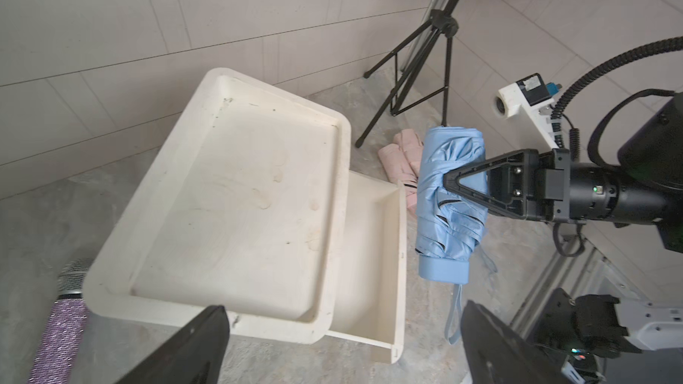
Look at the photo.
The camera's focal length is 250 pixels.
### how far is the folded light-blue umbrella at (448, 206) off the gripper centerline, left or right?
(A) 11 cm right
(B) 11 cm left
A

